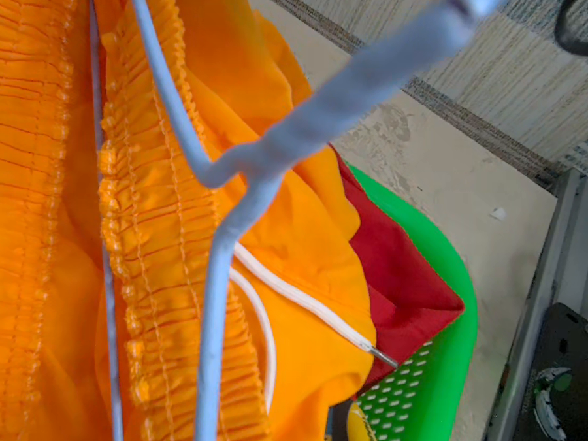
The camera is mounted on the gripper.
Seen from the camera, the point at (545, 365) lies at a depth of four hundred thirteen millimetres.
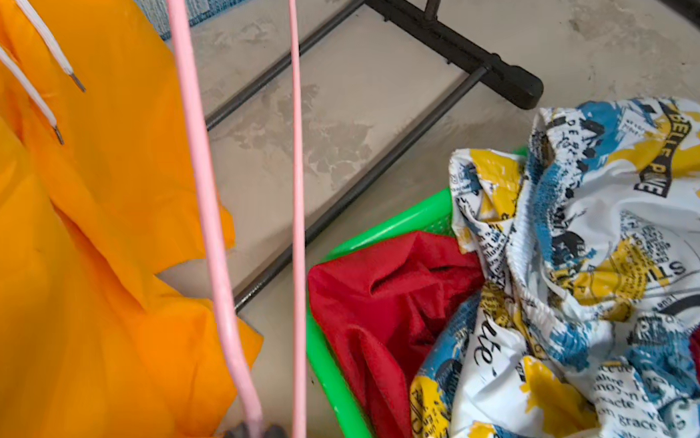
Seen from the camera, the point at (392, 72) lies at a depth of five hundred forty-one millimetres.
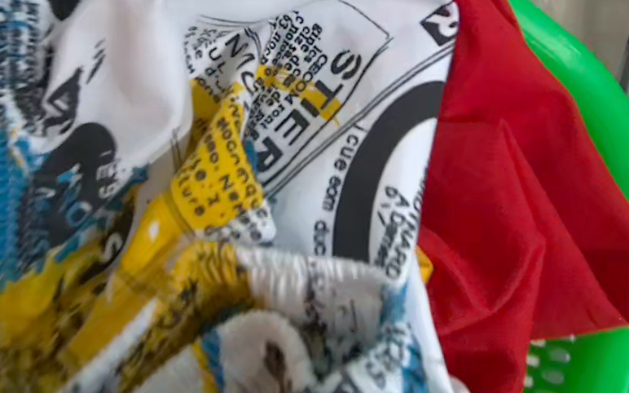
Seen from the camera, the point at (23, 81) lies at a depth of one hundred twenty-eight millimetres.
